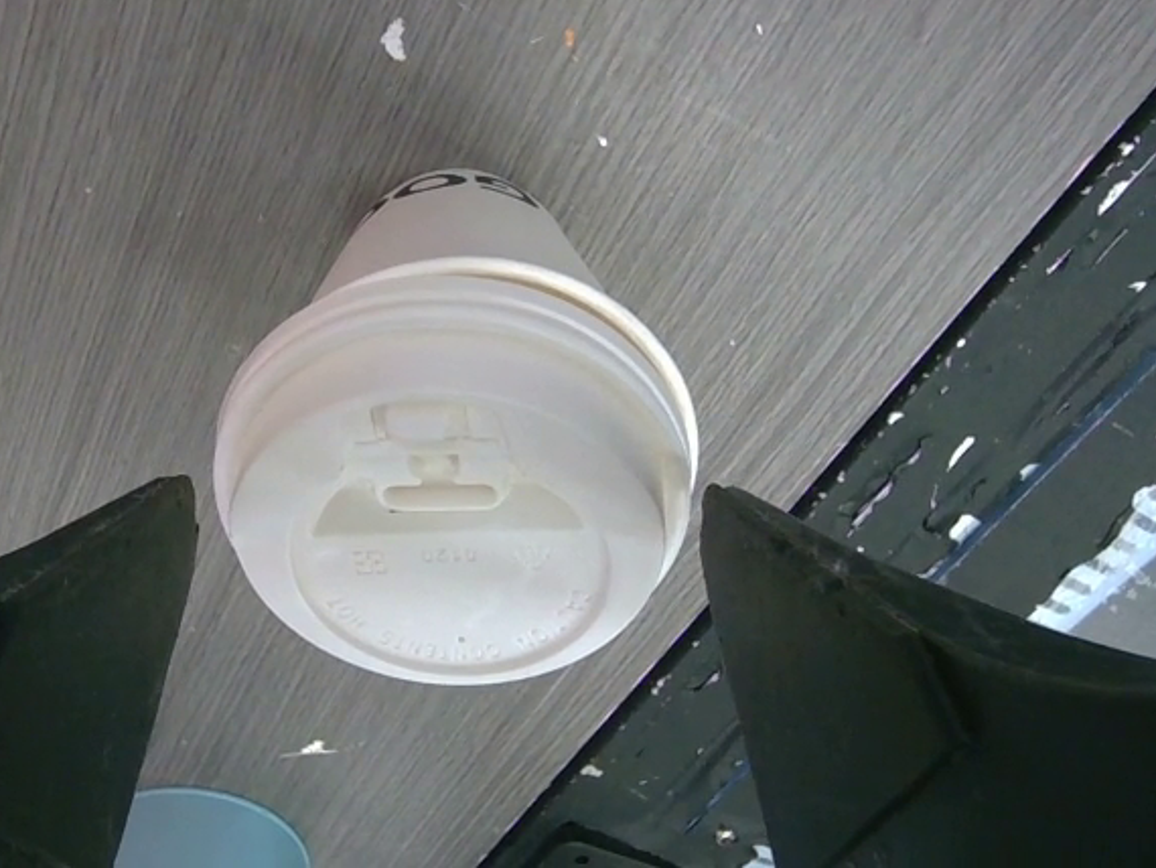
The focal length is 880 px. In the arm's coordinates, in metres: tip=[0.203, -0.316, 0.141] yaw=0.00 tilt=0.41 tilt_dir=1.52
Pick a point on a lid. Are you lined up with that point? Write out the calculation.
Lid: at (457, 467)
Spot straight below the gripper: (445, 491)
Offset right in the picture ≈ 0.002 m
Offset up in the picture ≈ 0.006 m
Picture right, in the arm's axes = (cos(yaw), sin(yaw)) = (cos(0.00), sin(0.00)) = (1.000, 0.000)
Picture up, in the arm's axes = (-sin(yaw), cos(yaw)) = (0.000, 1.000)
Move = offset right × picture right + offset up × picture up = 0.002 × (1.000, 0.000) + 0.006 × (0.000, 1.000) = (0.002, 0.006) m
New position = tip + move = (0.203, -0.316) + (0.002, 0.006) = (0.205, -0.310) m
Distance to move = √(0.002² + 0.006²) = 0.006 m
Lined up (within 0.02 m)? 0.006 < 0.02, so yes
